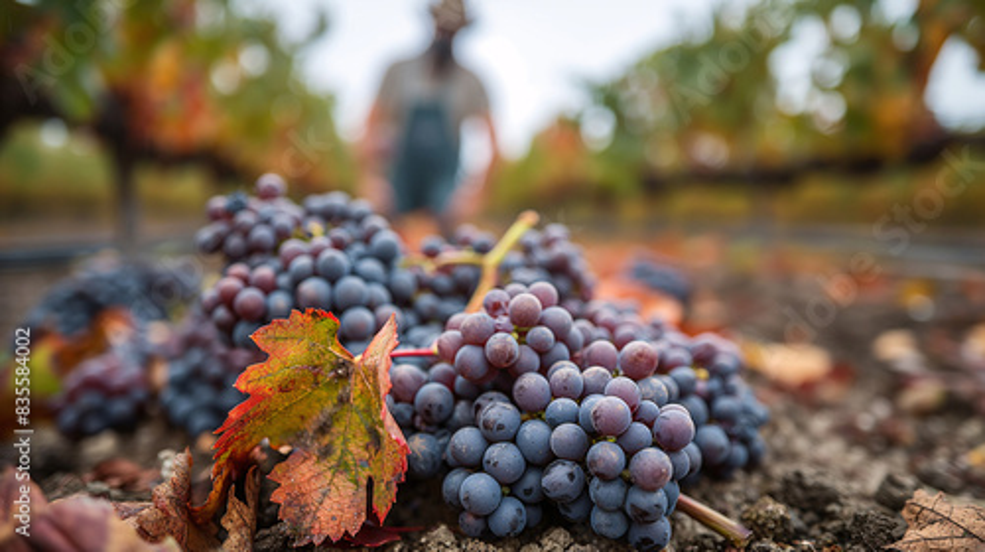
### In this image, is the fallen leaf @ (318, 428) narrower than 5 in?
yes

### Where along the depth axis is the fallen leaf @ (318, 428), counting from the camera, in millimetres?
about 235 mm

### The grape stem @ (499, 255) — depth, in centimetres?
about 31.9 cm

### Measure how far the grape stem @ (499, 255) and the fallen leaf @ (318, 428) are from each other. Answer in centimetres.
about 12.5 cm

